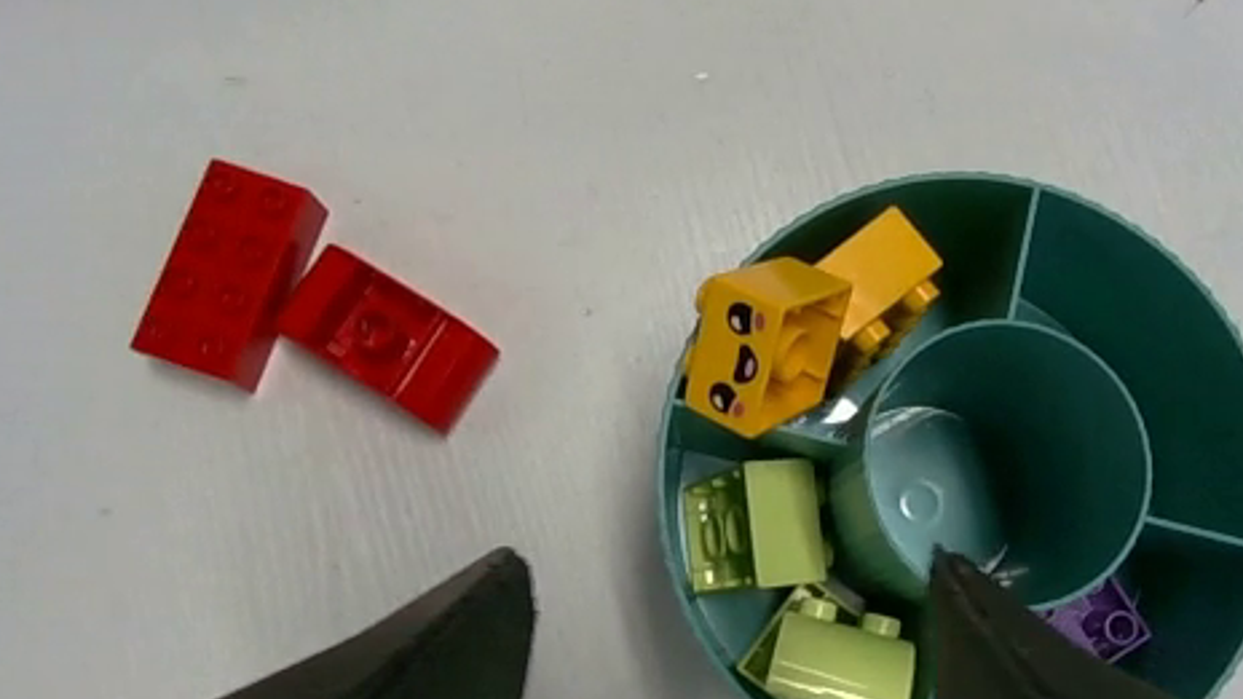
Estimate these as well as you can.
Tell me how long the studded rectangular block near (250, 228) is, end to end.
63 millimetres.
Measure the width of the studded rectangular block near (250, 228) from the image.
35 millimetres.
